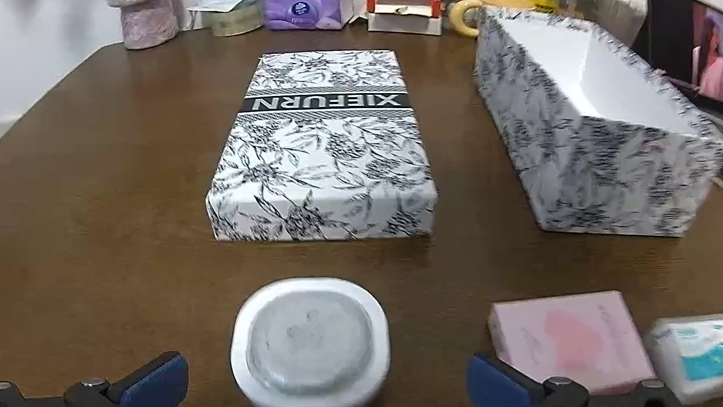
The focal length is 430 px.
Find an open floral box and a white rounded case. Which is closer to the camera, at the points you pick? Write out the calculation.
Open floral box: pixel (587, 128), depth ≈ 22.5 cm
White rounded case: pixel (310, 351), depth ≈ 20.4 cm
Compare the depths: 20.4 < 22.5
Answer: white rounded case
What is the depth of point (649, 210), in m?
0.262
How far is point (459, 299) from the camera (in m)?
0.260
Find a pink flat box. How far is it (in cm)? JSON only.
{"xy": [573, 345], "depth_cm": 20.7}
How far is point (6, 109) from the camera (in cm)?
87.2
